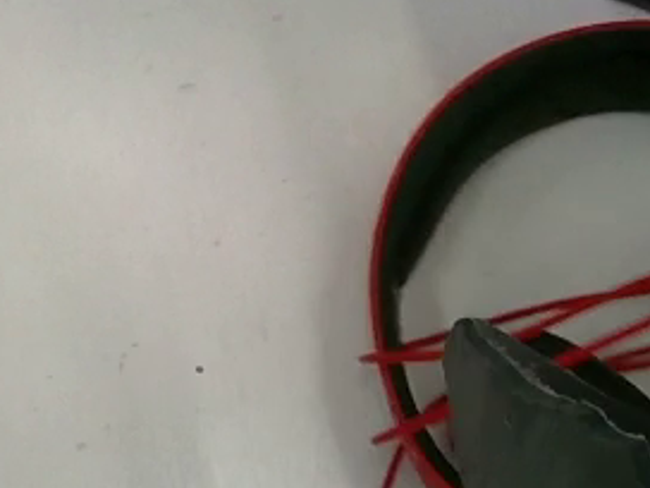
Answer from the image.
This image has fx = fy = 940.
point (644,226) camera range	13.0 in
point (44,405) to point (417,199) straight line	6.2 in
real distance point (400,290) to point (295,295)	1.5 in
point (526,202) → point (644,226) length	1.6 in
